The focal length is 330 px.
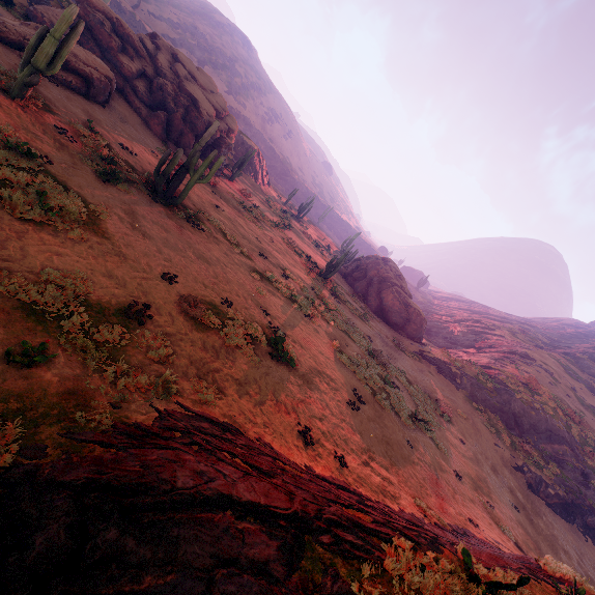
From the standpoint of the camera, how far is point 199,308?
9.10 m

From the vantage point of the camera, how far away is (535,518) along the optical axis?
18.9m

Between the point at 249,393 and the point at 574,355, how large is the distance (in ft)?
210

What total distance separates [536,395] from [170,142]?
37.9 meters

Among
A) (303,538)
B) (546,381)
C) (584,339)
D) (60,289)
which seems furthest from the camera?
(584,339)

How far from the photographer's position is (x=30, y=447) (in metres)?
4.08

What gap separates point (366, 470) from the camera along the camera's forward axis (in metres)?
9.22

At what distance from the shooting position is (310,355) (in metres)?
13.1

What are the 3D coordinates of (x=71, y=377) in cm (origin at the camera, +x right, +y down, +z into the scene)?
(-354, 126, 524)

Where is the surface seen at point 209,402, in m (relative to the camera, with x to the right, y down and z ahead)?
(-1.77, 2.13, 6.72)

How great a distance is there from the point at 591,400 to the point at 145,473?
55233mm

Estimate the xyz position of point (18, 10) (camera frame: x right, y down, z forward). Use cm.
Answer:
(-1512, -1552, 1831)

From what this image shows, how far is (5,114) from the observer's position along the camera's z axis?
32.6ft

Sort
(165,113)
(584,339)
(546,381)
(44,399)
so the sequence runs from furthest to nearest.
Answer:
(584,339) → (546,381) → (165,113) → (44,399)

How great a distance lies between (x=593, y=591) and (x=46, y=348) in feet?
40.8

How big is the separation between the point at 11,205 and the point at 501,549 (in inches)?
641

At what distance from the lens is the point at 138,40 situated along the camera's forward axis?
21.9 m

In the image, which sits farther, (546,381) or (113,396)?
(546,381)

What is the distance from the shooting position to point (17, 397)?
4.49 m

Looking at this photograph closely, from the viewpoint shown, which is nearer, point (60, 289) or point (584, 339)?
point (60, 289)

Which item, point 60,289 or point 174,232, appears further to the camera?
point 174,232

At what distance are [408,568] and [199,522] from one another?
218cm

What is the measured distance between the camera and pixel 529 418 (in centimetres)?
2812
